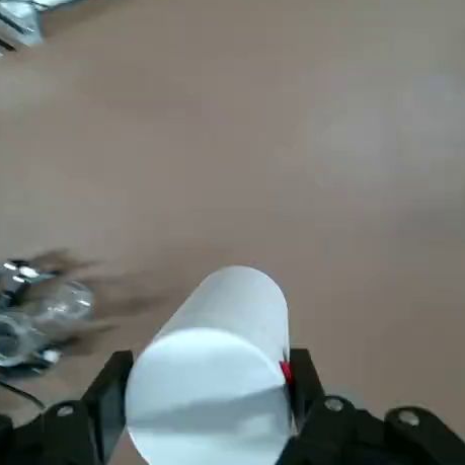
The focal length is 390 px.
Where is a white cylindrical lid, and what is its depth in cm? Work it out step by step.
Pixel: (208, 398)
Edges: (134, 365), (279, 365)
Apparent size = 279 - 134 = 145 px
Actual size ≈ 4.7 cm
Distance from the camera = focal length × actual size / apparent size = 390 × 4.7 / 145 = 12.6 cm
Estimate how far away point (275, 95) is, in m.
0.51
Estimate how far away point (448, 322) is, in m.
0.52
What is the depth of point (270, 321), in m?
0.15
